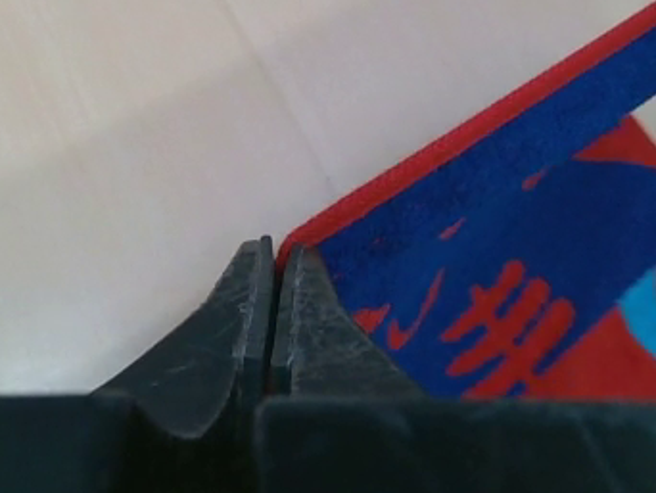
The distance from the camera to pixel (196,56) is 0.350m.
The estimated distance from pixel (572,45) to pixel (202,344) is 0.341m.
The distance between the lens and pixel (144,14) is 0.349m.
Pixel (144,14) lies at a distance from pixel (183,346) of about 0.292m.
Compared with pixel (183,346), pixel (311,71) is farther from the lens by 0.264m.
